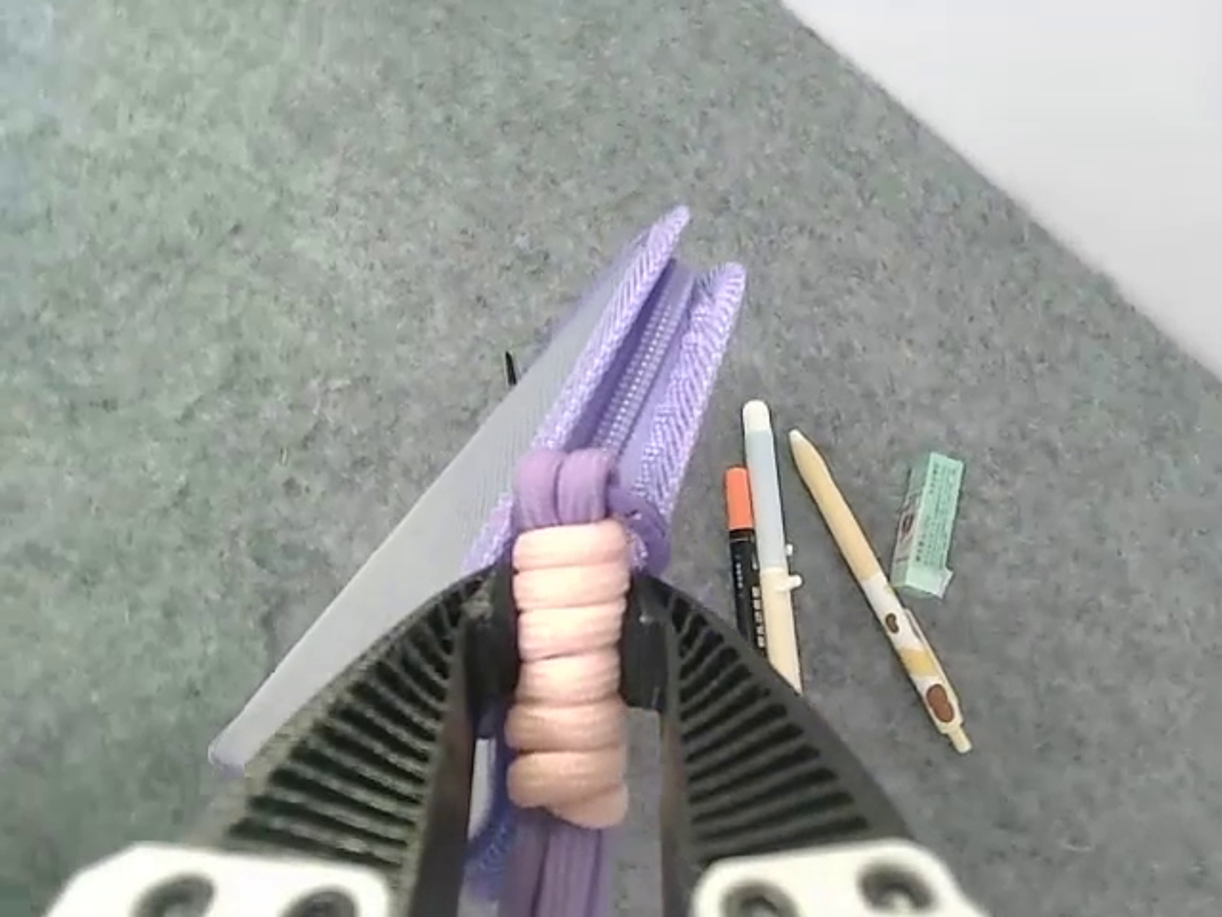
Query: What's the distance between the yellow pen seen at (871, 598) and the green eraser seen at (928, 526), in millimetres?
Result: 37 millimetres
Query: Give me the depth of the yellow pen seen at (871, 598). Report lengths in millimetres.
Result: 348 millimetres
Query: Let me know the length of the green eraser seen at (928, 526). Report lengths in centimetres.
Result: 6.0 centimetres
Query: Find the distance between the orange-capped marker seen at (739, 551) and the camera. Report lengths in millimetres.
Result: 341 millimetres
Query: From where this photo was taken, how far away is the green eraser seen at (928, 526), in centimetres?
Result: 34.9 centimetres
